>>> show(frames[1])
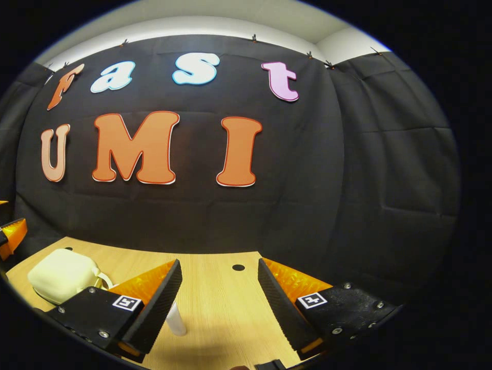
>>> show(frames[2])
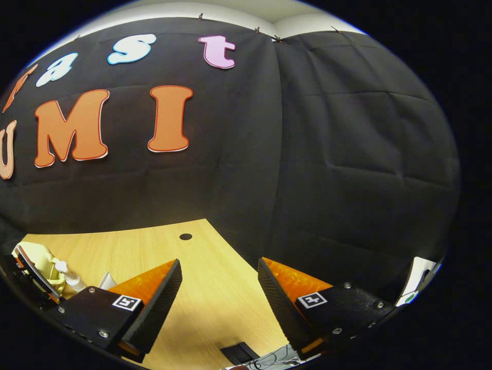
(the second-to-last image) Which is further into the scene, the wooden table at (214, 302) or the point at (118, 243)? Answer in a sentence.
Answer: Between the wooden table at (214, 302) and the point at (118, 243), the more distant from the lens is the point at (118, 243).
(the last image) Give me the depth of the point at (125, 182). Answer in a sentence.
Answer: The z-distance from the camera to the point at (125, 182) is 51.2 cm.
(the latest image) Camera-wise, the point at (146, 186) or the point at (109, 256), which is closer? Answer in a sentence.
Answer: When the point at (146, 186) and the point at (109, 256) are compared by distance to the camera, the closer is the point at (109, 256).
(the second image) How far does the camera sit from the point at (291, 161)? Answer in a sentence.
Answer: The depth of the point at (291, 161) is 69.7 cm.
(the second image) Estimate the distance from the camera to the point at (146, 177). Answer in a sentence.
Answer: The point at (146, 177) is at a depth of 56.2 cm.
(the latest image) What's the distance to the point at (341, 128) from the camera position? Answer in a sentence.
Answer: The camera sees the point at (341, 128) at a depth of 52.2 cm.
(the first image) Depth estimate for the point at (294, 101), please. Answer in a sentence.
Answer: The distance from the camera to the point at (294, 101) comes out to 66.9 cm.
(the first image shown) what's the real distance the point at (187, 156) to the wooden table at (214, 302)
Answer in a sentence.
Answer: The straight-line distance between the point at (187, 156) and the wooden table at (214, 302) is 58.2 cm.
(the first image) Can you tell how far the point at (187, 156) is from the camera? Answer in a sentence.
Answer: The distance from the camera to the point at (187, 156) is 57.5 cm.
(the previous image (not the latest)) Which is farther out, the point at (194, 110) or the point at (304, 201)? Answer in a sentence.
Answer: Comparing the point at (194, 110) with the point at (304, 201), the object at greater depth is the point at (304, 201).
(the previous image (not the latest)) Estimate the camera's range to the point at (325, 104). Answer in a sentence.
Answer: The distance from the camera to the point at (325, 104) is 66.9 cm.
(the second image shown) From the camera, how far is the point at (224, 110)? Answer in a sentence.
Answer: Along the camera's viewing axis, the point at (224, 110) is 66.4 cm out.
